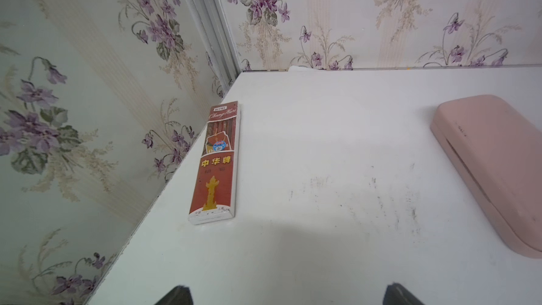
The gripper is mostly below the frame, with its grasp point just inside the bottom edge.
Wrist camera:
What planar nudge makes the fingers point straight at the pink case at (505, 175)?
[A] 7.4 inches right; 0.4 inches up
[B] 7.4 inches left; 0.4 inches up
Answer:
A
What about the red pencil box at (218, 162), within 6 inches of the jaw tips?
[A] No
[B] Yes
Answer:
A
How far ahead of the fingertips is the pink case, measured along the gripper's pointing direction?
[A] 2.2 inches
[B] 3.8 inches
Answer:
B
